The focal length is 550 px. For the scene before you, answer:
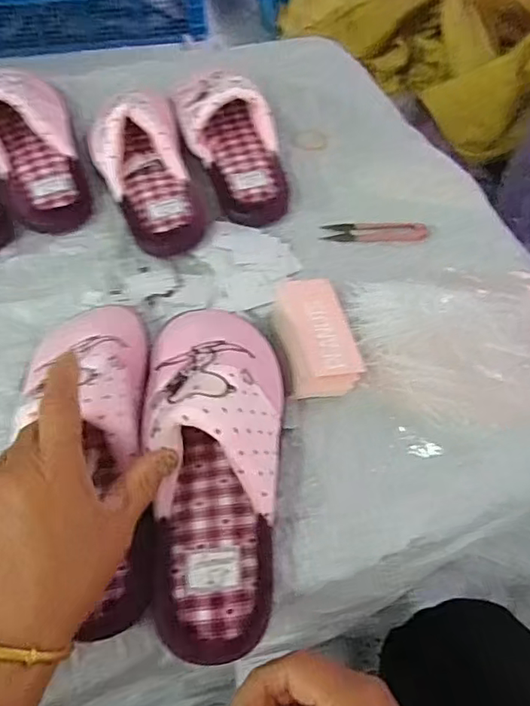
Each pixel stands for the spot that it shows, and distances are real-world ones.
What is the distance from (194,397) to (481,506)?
23.0cm

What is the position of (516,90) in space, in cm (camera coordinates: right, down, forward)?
(46.3, -48.3, 100.3)

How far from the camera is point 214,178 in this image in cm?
55.8

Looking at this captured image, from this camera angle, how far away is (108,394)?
14.25 inches

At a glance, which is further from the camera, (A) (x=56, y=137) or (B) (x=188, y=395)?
(A) (x=56, y=137)

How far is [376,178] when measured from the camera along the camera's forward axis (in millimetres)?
584

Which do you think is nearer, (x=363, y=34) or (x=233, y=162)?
(x=233, y=162)

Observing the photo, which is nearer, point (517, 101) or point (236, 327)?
point (236, 327)

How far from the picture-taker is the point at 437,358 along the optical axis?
433 millimetres

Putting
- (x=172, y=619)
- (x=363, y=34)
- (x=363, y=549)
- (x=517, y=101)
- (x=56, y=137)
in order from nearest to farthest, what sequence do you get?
(x=172, y=619) < (x=363, y=549) < (x=56, y=137) < (x=517, y=101) < (x=363, y=34)

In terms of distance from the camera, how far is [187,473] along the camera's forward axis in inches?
14.75

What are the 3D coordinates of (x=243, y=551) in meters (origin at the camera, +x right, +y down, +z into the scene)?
(-0.014, 0.128, 0.353)

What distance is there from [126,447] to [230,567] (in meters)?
0.10

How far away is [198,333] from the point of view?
16.16 inches

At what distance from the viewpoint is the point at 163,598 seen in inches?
13.22

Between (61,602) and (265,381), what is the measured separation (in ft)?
0.62

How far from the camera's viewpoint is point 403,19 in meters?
1.10

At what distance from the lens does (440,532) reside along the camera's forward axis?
397 millimetres

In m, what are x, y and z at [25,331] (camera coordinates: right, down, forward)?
(-0.210, -0.019, 0.479)

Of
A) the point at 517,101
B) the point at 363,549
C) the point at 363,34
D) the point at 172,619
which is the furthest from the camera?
the point at 363,34

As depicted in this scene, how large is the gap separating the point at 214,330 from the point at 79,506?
16.8 cm

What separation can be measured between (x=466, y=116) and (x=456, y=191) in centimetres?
61.0

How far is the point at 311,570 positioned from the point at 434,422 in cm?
14.5
